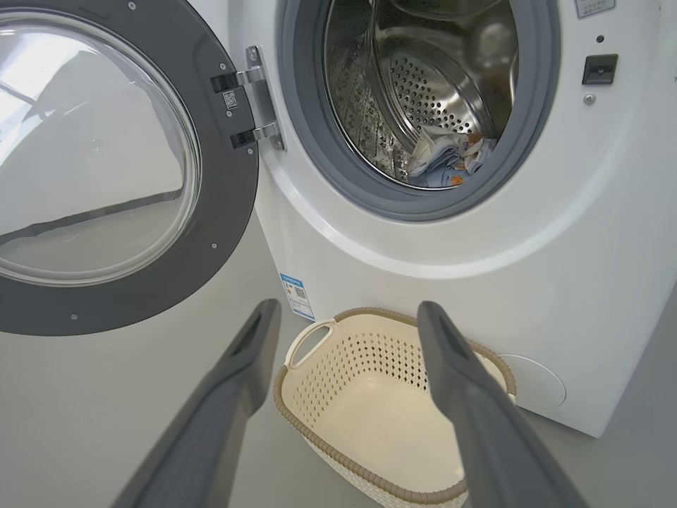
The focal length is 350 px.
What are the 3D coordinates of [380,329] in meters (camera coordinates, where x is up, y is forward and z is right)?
(-0.118, 0.542, 0.065)

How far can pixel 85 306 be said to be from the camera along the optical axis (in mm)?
433

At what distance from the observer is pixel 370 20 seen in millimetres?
599

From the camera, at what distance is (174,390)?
0.649 metres

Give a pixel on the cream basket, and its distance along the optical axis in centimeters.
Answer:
(339,458), 36.0 centimeters

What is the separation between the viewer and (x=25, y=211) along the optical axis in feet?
1.184

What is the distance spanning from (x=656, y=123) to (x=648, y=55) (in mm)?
47

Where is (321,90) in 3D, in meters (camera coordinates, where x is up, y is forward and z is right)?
(0.220, 0.466, -0.022)

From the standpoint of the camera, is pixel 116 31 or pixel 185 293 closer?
pixel 116 31

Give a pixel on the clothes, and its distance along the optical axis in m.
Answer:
(447, 159), 0.523 m

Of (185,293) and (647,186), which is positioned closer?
(647,186)

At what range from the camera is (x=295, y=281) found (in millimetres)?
671

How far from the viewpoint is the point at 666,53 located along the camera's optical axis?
217 millimetres

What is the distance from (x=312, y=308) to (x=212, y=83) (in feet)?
1.382

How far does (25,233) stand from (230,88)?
28.4 cm

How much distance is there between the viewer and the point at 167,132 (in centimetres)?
40.4

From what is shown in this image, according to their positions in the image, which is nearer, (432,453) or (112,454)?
(432,453)

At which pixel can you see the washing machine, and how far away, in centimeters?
(592, 232), 30.3 centimeters

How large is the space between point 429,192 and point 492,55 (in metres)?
0.327

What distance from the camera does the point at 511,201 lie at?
0.351 m
